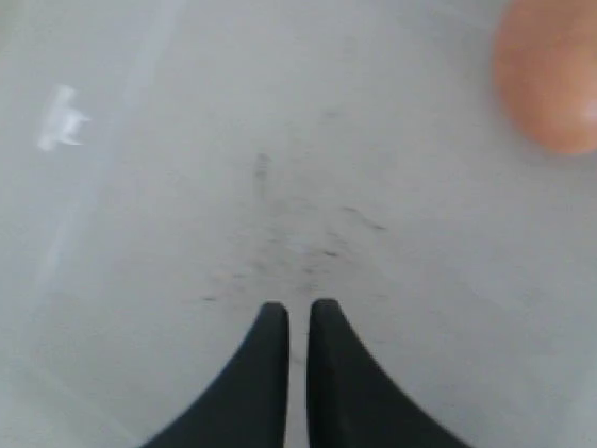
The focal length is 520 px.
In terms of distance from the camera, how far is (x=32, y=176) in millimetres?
255

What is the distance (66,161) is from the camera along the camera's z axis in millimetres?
250

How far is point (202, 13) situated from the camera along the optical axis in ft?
0.764

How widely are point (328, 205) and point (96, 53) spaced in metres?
0.133

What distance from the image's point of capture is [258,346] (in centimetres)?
9.5

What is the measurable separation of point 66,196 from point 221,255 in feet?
0.274

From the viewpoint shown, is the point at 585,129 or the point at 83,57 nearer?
the point at 585,129

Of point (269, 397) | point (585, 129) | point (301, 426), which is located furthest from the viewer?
point (301, 426)

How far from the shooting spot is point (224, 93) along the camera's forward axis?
0.229 meters

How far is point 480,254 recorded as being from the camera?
0.663ft

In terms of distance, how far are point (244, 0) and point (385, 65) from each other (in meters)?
0.071

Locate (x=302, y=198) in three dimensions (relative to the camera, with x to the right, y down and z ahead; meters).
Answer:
(0.002, -0.011, 0.219)

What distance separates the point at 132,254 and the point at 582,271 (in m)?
0.185

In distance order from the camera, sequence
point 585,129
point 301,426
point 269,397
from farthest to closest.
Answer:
point 301,426 > point 585,129 > point 269,397

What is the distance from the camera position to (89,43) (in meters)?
0.247

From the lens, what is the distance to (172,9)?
0.236 m

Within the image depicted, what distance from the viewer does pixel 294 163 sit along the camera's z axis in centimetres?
22.0

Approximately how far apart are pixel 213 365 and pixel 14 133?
0.493 ft

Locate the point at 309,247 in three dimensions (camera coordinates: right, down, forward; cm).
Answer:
(0.4, 1.0, 21.8)

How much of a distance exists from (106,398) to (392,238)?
0.486 feet

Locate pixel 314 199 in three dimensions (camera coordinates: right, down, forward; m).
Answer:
(0.007, -0.010, 0.218)

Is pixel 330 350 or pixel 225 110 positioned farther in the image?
pixel 225 110

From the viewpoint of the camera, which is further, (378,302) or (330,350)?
(378,302)
